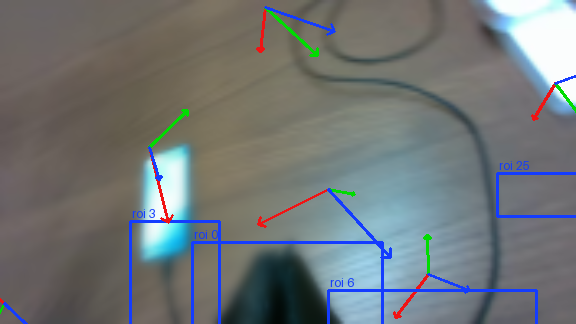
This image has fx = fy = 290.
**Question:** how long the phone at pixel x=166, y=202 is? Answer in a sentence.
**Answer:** My estimate is 15.9 centimeters.

